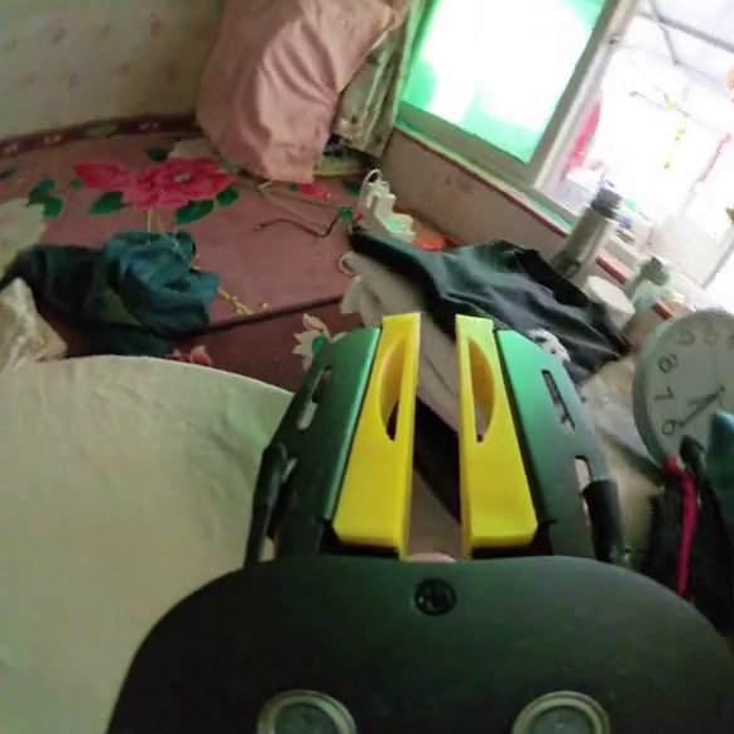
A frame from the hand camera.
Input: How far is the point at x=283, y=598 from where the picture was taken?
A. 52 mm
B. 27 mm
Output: A
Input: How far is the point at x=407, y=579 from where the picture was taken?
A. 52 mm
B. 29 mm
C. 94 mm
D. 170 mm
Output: A
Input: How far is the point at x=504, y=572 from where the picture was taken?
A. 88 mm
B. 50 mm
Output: B
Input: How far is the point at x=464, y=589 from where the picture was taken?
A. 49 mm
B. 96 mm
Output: A
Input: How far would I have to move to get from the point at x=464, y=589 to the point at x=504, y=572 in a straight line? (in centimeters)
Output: 0.7 cm
